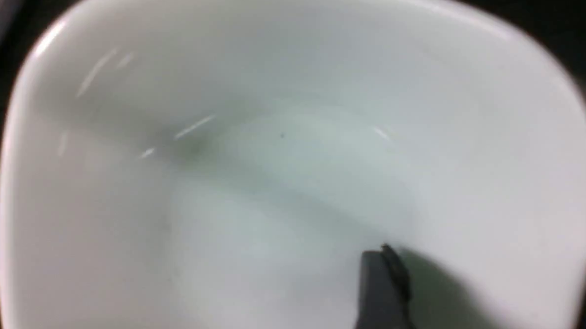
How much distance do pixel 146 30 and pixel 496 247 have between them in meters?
0.096

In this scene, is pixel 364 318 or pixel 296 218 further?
pixel 296 218

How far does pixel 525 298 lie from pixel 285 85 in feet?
0.250

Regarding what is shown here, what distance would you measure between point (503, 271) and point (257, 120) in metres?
0.072

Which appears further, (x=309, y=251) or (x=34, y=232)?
(x=309, y=251)

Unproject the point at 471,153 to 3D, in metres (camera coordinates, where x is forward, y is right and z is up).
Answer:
(0.109, 0.043, 0.003)

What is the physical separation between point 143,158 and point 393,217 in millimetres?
70

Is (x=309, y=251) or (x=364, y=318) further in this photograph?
(x=309, y=251)

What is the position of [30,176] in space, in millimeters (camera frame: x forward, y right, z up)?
(105, -61, -3)

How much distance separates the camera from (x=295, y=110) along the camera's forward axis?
0.120 metres

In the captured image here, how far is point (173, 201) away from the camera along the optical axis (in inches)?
4.96

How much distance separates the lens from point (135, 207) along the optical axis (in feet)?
0.400

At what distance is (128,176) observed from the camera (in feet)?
0.393

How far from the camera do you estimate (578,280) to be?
0.290ft

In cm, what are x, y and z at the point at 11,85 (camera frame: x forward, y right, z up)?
(12.7, -7.9, 2.2)

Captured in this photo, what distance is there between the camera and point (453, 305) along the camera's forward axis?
0.117 meters

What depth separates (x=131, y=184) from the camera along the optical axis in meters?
0.121

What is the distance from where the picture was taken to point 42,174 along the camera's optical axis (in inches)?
4.19

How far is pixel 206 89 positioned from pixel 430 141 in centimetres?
5.9

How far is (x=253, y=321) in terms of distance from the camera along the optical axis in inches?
5.14

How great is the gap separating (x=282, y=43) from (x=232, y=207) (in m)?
0.048
